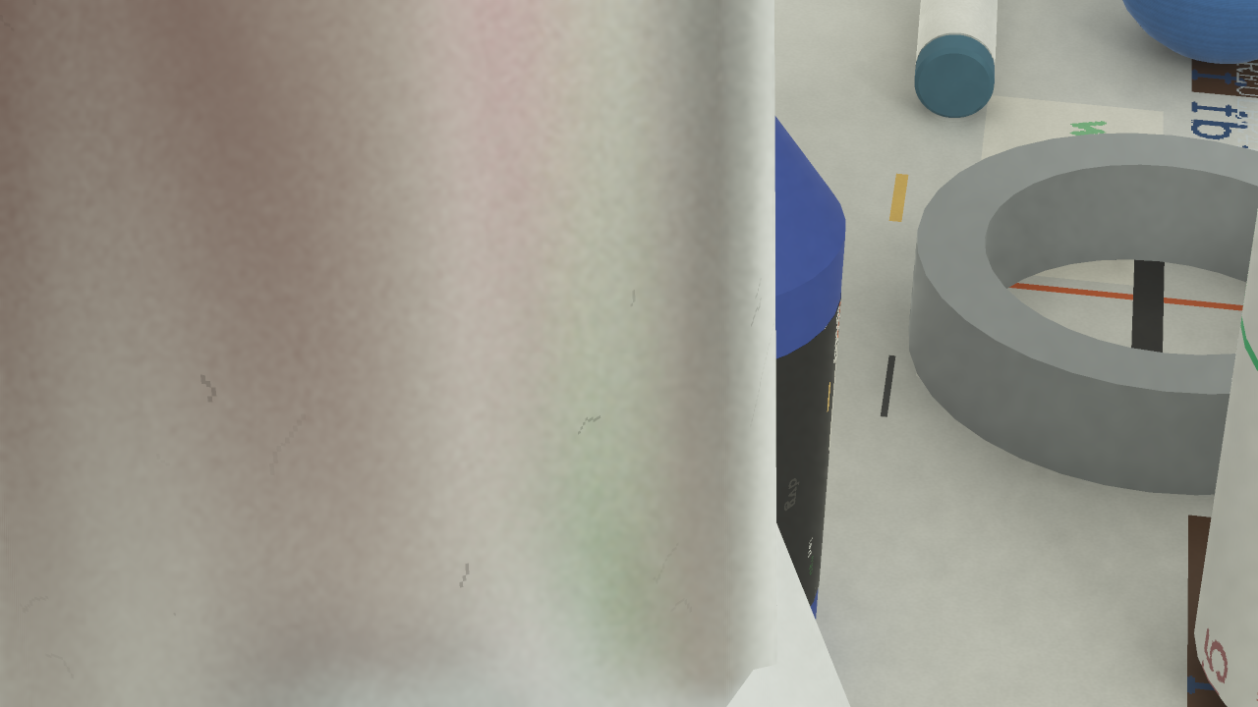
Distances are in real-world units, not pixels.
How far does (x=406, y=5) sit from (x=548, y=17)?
12mm

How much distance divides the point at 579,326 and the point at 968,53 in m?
0.53

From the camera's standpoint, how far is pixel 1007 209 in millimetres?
740

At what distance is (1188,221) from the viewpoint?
29.87 inches

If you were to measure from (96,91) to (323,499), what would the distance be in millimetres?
41

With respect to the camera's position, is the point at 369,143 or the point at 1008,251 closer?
the point at 369,143

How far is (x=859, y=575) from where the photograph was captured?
0.66m

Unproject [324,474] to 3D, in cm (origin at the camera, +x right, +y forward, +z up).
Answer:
(-2.5, 28.9, -1.0)

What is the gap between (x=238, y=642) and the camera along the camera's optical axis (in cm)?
30.0

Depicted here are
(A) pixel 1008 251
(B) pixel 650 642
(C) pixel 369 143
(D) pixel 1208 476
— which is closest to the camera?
(C) pixel 369 143

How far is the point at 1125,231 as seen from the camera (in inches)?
29.99

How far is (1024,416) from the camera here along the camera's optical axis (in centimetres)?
69.4

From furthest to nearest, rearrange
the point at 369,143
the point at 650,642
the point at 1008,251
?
the point at 1008,251 → the point at 650,642 → the point at 369,143

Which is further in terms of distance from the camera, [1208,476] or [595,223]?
[1208,476]

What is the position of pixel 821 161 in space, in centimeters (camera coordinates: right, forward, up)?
(4.4, 79.8, 4.4)

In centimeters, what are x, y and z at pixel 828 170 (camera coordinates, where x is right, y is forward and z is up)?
(4.5, 79.5, 4.2)

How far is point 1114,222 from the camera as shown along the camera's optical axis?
0.76m

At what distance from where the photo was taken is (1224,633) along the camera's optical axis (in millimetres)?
621

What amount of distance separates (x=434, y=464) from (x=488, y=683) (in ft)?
0.08

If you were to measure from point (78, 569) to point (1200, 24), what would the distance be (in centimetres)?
55.6

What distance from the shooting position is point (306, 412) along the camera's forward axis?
285 millimetres

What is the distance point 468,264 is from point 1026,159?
484 millimetres
